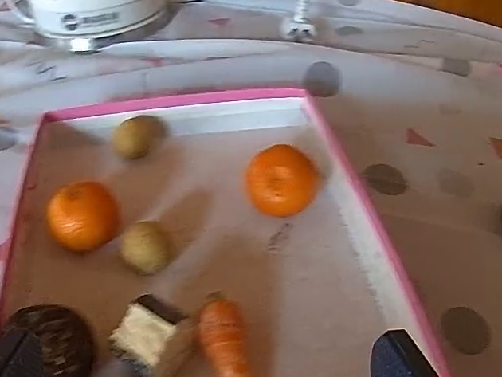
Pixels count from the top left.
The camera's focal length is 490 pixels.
- is a 4.6 centimeters opening between the fingers wide enough for the tan fruit at (145, 246)?
a. No b. Yes
- b.
- Toward the tan fruit at (145, 246), does the small carrot need to move up or down in the image?
a. down b. up
- b.
- Right or left? Which way must the tan fruit at (145, 246) be moved for it to appear horizontally centred in the photo?
a. left b. right
- b.
